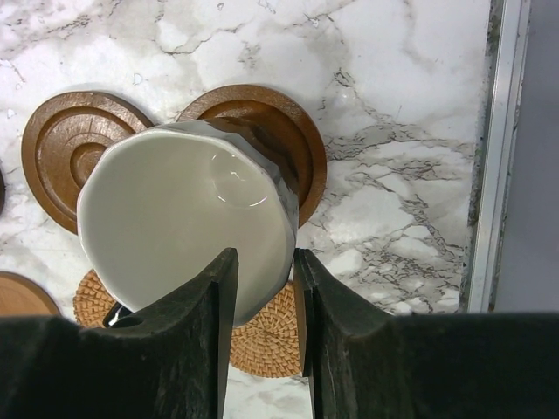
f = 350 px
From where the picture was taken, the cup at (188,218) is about 19.2 centimeters away.
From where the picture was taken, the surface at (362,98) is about 21.9 centimeters away.
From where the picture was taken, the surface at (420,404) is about 3.1 centimeters away.
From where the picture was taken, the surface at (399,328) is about 3.5 centimeters away.
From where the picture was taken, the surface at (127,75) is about 23.0 centimeters away.
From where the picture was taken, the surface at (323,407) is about 7.5 centimeters away.
